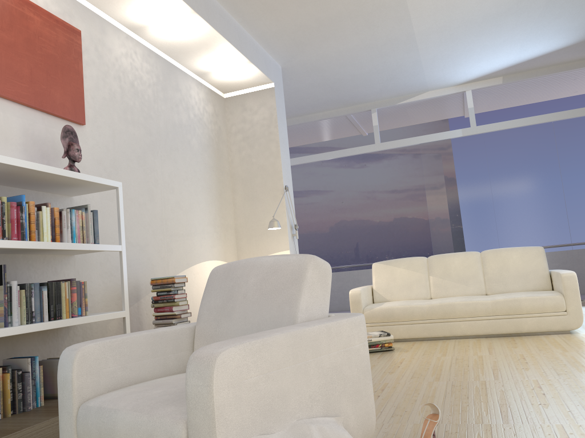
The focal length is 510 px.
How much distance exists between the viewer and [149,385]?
195 centimetres

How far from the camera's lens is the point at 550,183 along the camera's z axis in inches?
302

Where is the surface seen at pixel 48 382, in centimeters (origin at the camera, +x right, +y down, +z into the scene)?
(-148, 99, 306)

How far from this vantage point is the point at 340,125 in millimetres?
9525

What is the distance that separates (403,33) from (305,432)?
562cm

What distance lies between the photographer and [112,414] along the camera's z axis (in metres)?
1.71

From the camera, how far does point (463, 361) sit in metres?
3.85

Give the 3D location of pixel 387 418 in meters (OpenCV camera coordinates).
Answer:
(0.48, 1.01, 2.56)

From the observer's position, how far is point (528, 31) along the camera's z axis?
21.2 ft

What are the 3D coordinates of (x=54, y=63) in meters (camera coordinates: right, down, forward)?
(-1.78, -1.17, 3.80)

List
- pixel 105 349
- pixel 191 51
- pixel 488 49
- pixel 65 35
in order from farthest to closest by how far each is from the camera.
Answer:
pixel 488 49 → pixel 191 51 → pixel 65 35 → pixel 105 349

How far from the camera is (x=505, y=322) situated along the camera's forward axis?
4831 millimetres

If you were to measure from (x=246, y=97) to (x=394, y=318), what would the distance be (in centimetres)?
338

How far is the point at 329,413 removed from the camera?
1.79m

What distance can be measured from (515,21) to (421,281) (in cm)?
339

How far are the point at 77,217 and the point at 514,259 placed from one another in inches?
171

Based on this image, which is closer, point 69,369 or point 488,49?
point 69,369

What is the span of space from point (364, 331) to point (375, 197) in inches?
483

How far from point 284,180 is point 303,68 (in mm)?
1706

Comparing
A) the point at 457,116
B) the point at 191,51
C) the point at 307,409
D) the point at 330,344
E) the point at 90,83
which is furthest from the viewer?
the point at 457,116

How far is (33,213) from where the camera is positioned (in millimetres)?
2977

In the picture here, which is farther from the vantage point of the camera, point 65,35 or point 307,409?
point 65,35

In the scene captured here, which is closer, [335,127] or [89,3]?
[89,3]
